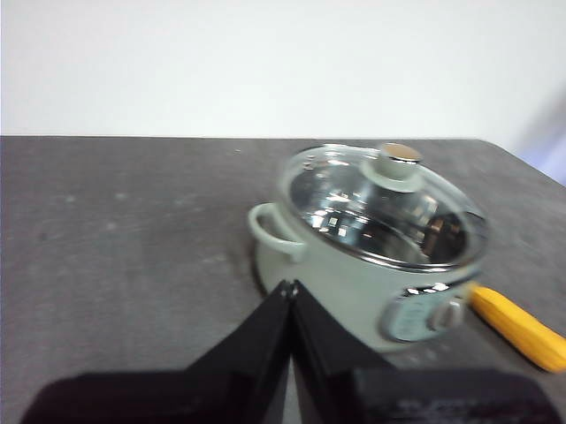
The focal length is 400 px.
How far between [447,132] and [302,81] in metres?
0.489

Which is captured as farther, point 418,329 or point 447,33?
point 447,33

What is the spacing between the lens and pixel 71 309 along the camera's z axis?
0.410 metres

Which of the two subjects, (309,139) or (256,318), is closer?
(256,318)

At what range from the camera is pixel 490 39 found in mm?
957

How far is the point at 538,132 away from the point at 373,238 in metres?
1.007

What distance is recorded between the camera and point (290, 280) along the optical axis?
0.406 metres

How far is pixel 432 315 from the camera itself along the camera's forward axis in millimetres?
379

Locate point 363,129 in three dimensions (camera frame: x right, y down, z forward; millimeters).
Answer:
(179, -201, 967)

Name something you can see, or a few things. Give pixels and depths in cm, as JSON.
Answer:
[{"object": "corn", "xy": [519, 327], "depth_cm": 48.0}, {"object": "pot", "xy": [372, 257], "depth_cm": 35.3}]

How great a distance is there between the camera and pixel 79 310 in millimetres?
411

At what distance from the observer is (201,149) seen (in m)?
0.746

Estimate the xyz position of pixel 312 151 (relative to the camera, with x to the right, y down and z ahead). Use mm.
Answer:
(29, -76, 500)

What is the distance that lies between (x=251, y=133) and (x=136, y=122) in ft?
0.751

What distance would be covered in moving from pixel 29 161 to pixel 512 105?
1167 mm

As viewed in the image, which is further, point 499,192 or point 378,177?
point 499,192

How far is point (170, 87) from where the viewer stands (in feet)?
2.374

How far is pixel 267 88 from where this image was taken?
0.803 m
